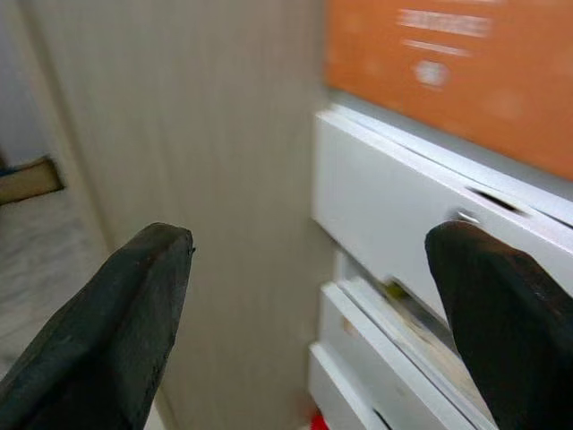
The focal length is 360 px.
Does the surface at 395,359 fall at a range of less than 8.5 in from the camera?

No

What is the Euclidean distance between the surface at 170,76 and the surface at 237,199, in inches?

They're about 5.7 in apart.

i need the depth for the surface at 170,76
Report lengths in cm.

It's roughly 31.1 cm from the lens.

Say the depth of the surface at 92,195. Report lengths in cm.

Around 33.0 cm.

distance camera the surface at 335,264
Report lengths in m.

The depth is 0.523 m.

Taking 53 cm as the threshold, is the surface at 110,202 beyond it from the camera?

No

